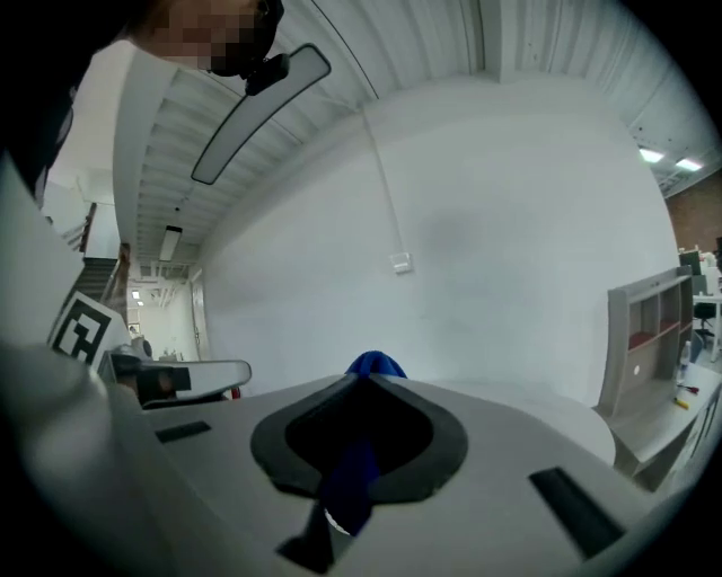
<question>What is the range offset of the spot at pixel (287,185) behind the spot at pixel (382,205)? Measure in m. Use a full sentence.</question>
<answer>Depth-wise, the spot at pixel (287,185) exceeds the spot at pixel (382,205) by 0.35m.</answer>
<question>Now determine: the spot at pixel (205,336) or the spot at pixel (263,385), which is farther from the camera? Use a full sentence.</question>
<answer>In this photo, of the spot at pixel (205,336) and the spot at pixel (263,385), the more distant one is the spot at pixel (205,336).</answer>
<question>Which one's further back, the spot at pixel (231,323) or the spot at pixel (254,166)? Use a full sentence.</question>
<answer>Between the spot at pixel (231,323) and the spot at pixel (254,166), the greater distance from the camera belongs to the spot at pixel (231,323).</answer>
<question>Does the gap between the lens and the spot at pixel (478,210) exceed 0.4m?</question>
<answer>yep</answer>
<question>Using depth, how far is the spot at pixel (382,205) from the spot at pixel (263,385)? Measure in m. Use a full sentence.</question>
<answer>The spot at pixel (382,205) and the spot at pixel (263,385) are 1.77m apart.</answer>
